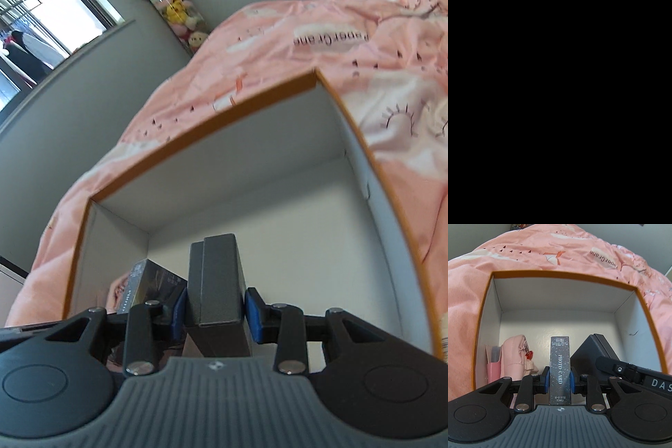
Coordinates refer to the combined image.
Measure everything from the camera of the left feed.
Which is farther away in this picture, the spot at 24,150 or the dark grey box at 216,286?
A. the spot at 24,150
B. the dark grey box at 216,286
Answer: A
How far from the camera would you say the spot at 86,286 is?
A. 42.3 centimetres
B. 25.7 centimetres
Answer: B
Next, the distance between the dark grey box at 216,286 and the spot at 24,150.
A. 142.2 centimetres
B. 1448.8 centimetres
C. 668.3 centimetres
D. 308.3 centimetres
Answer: A
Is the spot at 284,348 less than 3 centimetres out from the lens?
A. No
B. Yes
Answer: A
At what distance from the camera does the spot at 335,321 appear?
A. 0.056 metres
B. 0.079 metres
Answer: B
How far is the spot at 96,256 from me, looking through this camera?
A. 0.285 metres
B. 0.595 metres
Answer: A
